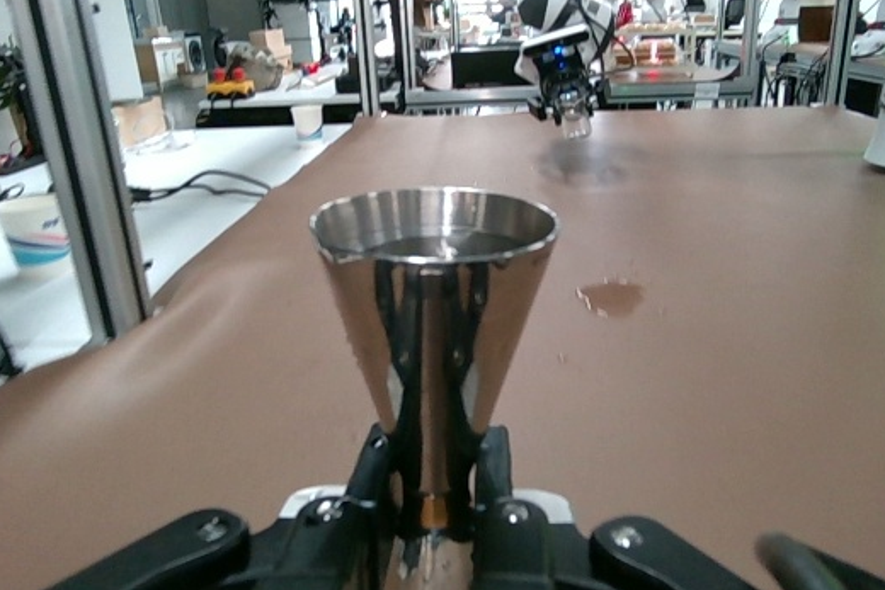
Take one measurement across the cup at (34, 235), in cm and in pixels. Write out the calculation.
True size ≈ 9.4 cm
Endpoints: (23, 197), (47, 277)
Apparent size = √((47 - 23)² + (277 - 197)²) = 84 px
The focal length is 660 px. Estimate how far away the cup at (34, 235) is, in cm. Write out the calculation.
Distance = focal length · true size / apparent size = 660 · 9.4 / 84 = 73.9 cm
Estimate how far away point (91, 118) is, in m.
0.512
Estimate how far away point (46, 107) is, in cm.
50.0
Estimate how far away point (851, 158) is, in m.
1.106
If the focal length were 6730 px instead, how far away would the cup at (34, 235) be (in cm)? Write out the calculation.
Distance = focal length · true size / apparent size = 6730 · 9.4 / 84 = 753.1 cm
